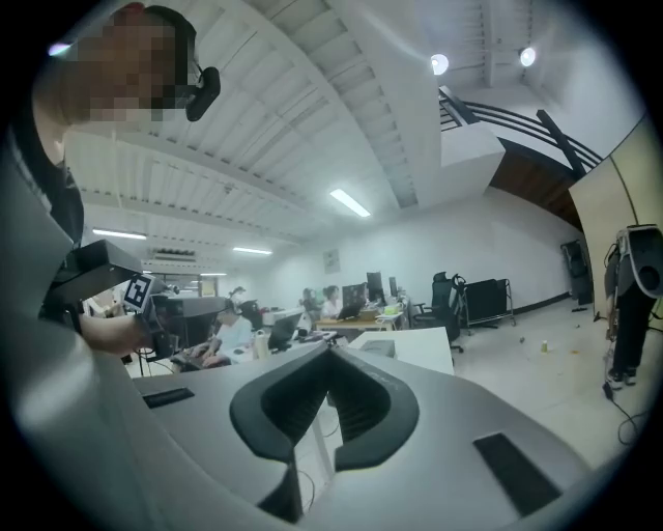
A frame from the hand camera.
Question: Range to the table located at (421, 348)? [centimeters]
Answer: 87.3 centimeters

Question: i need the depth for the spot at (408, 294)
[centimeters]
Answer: 389.7 centimeters

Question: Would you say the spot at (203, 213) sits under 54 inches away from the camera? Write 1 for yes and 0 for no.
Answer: 0

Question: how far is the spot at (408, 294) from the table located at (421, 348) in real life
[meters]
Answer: 3.417 meters

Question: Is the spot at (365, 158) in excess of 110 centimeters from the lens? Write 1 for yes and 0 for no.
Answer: 1

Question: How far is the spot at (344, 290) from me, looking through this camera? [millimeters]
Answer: 2149 millimeters

